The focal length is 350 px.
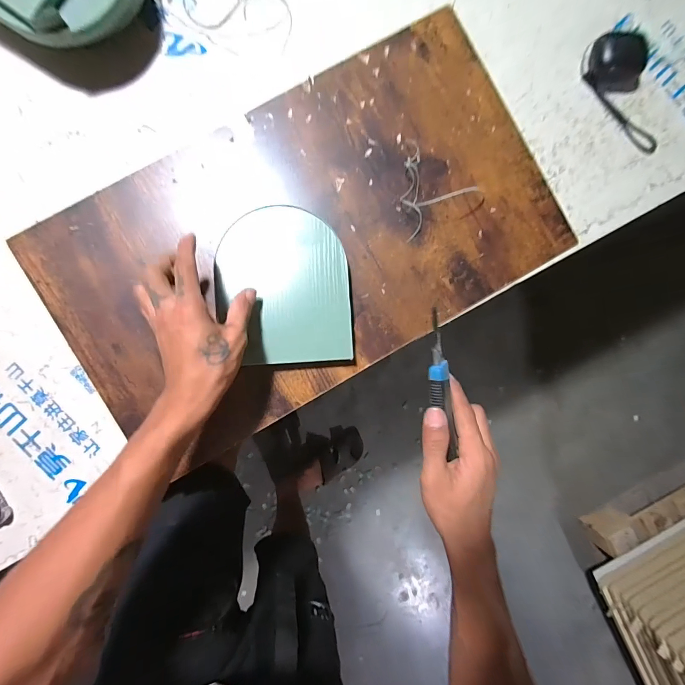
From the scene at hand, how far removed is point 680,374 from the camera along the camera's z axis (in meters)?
1.253

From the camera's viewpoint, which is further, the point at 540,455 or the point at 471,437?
the point at 540,455

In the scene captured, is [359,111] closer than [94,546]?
No

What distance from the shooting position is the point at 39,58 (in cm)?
37.6

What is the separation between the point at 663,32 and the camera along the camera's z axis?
422 mm

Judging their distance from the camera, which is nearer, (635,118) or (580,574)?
(635,118)

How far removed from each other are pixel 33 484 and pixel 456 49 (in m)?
0.691

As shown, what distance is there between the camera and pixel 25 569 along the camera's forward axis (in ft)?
0.783

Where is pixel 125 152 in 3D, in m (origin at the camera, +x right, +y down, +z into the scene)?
(-0.241, -0.211, 0.387)

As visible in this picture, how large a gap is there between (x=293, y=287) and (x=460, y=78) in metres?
0.316

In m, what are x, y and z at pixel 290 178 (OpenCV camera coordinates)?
(-0.059, -0.189, 0.401)

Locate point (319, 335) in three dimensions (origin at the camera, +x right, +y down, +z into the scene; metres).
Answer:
(-0.025, -0.007, 0.385)

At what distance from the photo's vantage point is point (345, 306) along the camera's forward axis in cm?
38.5

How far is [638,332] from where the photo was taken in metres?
1.312

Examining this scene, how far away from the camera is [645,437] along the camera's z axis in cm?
131.1

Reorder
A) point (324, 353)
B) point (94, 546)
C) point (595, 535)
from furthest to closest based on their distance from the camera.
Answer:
point (595, 535) → point (324, 353) → point (94, 546)

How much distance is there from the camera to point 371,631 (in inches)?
47.99

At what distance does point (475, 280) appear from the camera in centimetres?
41.2

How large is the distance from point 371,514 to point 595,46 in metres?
1.303

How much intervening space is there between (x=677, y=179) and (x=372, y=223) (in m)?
0.384

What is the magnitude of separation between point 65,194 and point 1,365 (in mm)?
202

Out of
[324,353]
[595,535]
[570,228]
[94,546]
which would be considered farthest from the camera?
[595,535]

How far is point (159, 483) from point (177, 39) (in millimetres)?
473
